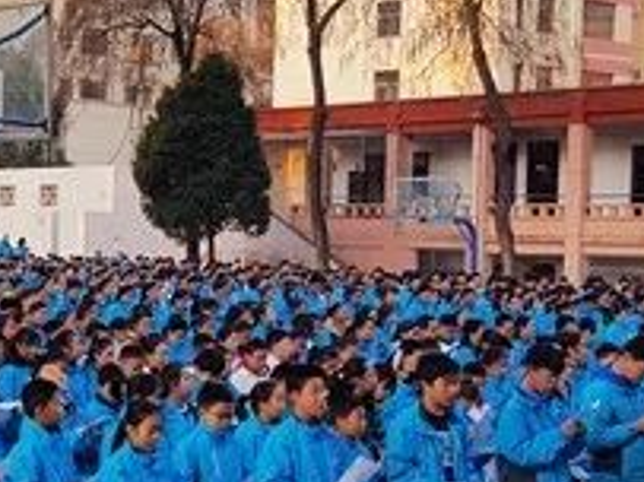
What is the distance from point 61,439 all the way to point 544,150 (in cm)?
3476

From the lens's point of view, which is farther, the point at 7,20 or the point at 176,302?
the point at 176,302

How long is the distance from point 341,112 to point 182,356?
31843 millimetres

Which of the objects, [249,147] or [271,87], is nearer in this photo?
[249,147]

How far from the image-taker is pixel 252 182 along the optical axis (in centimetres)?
3865

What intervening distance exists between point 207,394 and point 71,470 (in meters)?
0.87

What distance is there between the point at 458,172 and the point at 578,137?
15.5 ft

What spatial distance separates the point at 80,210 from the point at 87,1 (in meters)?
8.76

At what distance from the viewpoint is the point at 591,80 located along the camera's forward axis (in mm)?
51713

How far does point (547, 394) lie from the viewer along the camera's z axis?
9.33m

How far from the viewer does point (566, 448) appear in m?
9.09

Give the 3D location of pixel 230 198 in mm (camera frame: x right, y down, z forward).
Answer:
(-1999, -931, 38246)

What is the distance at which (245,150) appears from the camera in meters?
38.5

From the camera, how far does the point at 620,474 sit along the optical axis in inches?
380

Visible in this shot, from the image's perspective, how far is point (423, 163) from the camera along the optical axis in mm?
44560

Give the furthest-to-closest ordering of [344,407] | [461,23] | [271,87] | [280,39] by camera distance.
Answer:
[271,87], [280,39], [461,23], [344,407]

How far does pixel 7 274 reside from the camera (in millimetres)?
23576

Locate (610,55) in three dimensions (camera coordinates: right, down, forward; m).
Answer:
(8.60, -5.53, 52.46)

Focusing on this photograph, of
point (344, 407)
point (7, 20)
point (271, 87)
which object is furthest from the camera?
point (271, 87)

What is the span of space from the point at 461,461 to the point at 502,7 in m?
27.8

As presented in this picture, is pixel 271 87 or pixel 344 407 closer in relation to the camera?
pixel 344 407

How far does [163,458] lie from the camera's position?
8205 mm

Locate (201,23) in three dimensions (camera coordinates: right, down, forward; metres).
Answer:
(-2.82, -5.08, 41.17)
